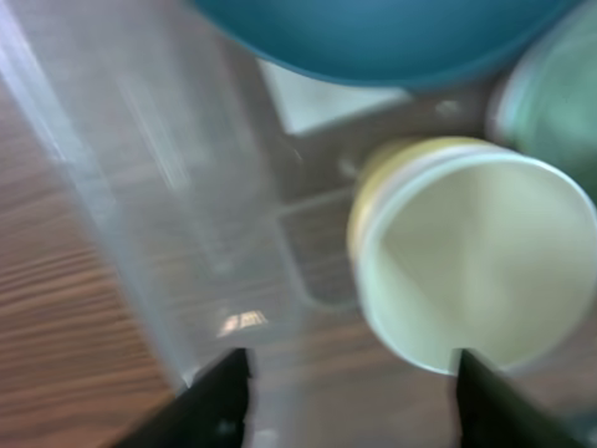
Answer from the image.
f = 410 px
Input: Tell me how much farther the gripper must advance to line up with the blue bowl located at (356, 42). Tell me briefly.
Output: Around 0.149 metres forward.
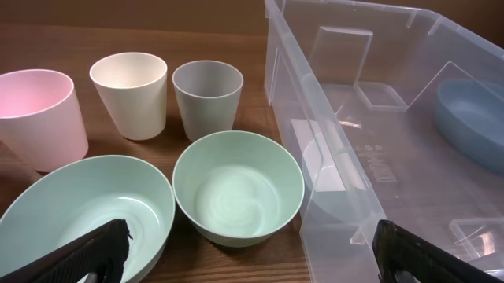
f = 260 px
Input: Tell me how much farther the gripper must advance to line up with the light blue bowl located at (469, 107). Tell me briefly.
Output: Around 0.258 metres forward.
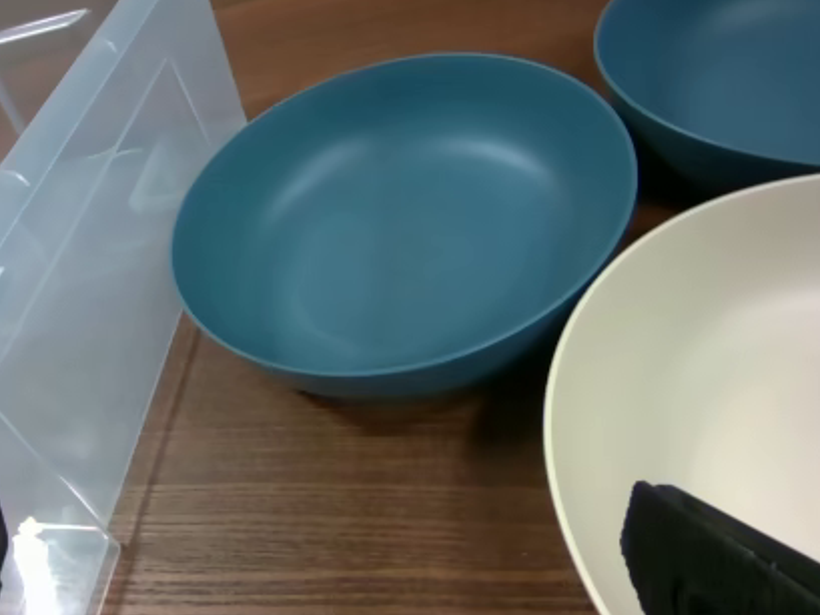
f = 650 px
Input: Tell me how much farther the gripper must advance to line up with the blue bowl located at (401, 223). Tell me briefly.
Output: Around 0.242 metres forward.
